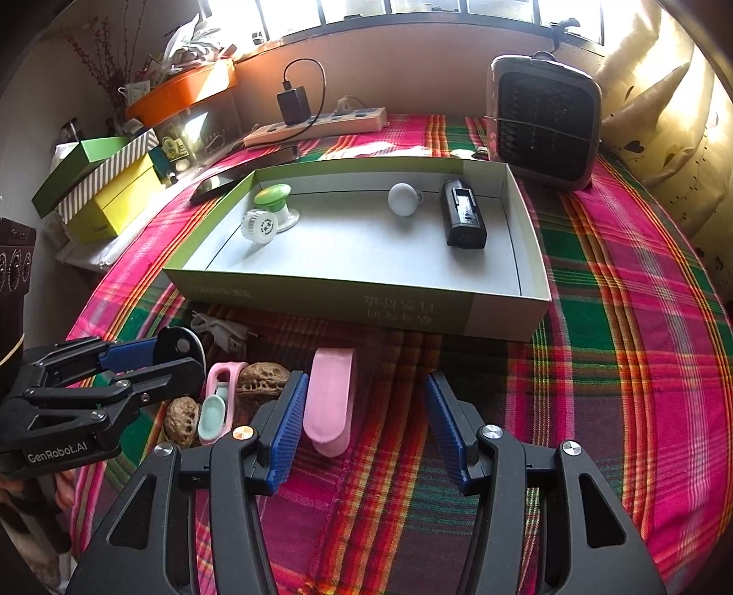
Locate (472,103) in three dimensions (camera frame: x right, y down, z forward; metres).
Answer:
(0.201, -0.380, 0.398)

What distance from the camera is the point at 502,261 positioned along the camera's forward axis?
0.552 ft

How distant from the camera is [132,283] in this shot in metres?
0.233

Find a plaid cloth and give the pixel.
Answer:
[618,284]

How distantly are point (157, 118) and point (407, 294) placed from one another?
2.117ft

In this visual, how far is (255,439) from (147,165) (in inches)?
22.40

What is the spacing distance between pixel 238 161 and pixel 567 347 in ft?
1.651

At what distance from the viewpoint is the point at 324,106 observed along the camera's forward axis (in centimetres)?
48.6

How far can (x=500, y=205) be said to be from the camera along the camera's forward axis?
20.6 centimetres

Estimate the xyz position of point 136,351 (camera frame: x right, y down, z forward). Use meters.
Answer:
(-0.146, 0.029, 0.135)

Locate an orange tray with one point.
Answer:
(183, 92)

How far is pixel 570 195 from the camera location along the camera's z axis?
0.702 ft

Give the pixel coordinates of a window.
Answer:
[412, 9]

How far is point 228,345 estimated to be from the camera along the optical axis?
15.1 centimetres

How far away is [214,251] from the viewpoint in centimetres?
21.6

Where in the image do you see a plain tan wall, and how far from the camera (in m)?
(412,77), 0.397 m

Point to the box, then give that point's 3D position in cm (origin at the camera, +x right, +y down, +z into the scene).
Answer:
[320, 301], at (-2.3, -0.3, 14.6)

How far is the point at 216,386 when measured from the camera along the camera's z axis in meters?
0.125

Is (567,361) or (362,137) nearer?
(567,361)

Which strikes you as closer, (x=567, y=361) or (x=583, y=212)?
(x=567, y=361)

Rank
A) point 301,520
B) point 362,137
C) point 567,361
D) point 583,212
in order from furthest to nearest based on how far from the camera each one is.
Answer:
point 362,137 → point 583,212 → point 567,361 → point 301,520

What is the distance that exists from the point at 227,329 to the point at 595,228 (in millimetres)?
299
